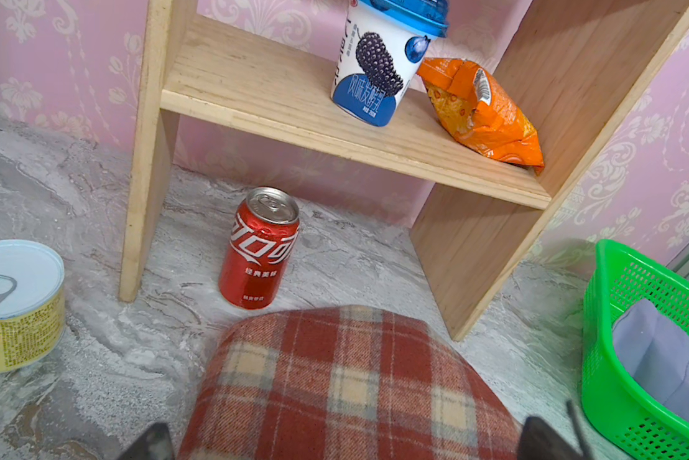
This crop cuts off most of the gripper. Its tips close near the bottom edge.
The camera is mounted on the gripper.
1. left/right distance from the fingertips to the red cola can @ (259, 243)
a: left 0.085 m b: right 0.085 m
a
2. Tell me how far into the scene the red cola can @ (259, 243) sits, measured from the camera.
a: 0.183 m b: 0.880 m c: 1.929 m d: 0.401 m
d
